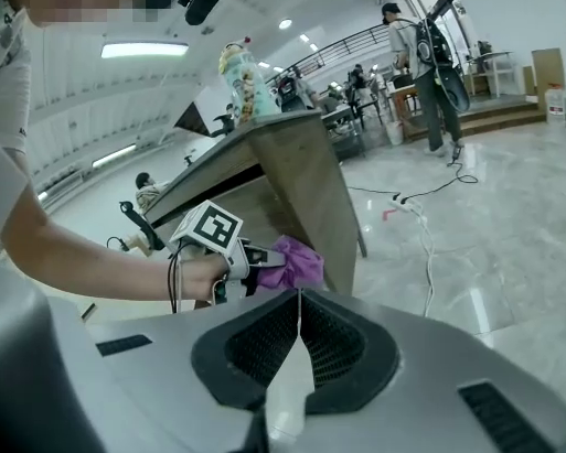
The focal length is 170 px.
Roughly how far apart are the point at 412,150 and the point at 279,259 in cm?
221.9

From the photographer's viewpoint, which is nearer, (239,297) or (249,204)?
(239,297)

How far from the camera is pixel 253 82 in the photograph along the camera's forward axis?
26.8cm

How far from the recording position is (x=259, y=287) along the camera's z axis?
0.30 meters

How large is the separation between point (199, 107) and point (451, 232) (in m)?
4.79

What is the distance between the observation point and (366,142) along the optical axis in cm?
232.0

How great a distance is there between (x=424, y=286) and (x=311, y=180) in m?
0.65

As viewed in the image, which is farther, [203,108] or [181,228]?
[203,108]

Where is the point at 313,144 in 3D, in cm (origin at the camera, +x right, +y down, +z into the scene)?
(8.6, -23.3, 43.8)

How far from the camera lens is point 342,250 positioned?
0.49m

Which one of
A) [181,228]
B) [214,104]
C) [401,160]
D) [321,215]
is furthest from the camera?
[214,104]

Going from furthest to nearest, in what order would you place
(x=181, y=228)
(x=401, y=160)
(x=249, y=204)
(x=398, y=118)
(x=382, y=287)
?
(x=398, y=118) > (x=401, y=160) > (x=382, y=287) > (x=249, y=204) > (x=181, y=228)

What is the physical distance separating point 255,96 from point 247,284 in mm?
365

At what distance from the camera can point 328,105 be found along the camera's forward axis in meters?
2.17

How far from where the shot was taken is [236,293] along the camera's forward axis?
9.22 inches

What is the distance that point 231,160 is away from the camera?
28.5 cm

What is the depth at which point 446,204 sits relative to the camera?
2.469 feet

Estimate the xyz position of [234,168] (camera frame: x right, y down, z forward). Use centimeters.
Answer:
(-9.1, -10.6, 29.2)

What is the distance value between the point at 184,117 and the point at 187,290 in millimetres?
5300

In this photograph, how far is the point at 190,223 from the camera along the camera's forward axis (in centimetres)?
21.0

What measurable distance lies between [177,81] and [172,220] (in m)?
3.61

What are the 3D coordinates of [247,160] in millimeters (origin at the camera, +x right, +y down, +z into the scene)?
(-62, -112, 271)

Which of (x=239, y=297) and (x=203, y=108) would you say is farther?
(x=203, y=108)
